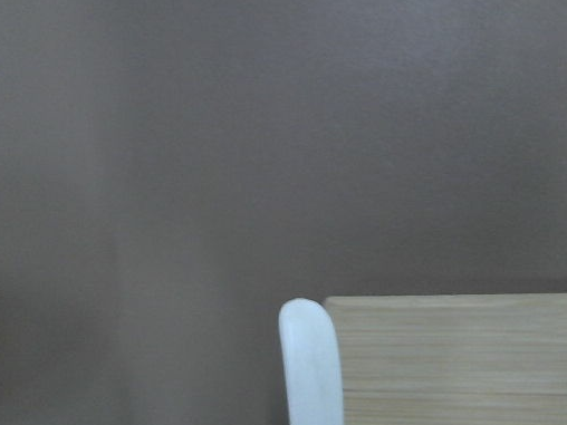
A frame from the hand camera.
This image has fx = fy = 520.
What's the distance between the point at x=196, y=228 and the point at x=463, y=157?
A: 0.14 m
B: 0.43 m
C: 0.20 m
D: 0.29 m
A

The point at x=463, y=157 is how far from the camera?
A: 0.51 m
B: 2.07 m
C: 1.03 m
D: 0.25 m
D

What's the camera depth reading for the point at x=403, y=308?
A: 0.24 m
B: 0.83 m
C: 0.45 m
A

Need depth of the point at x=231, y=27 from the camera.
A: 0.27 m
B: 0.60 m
A

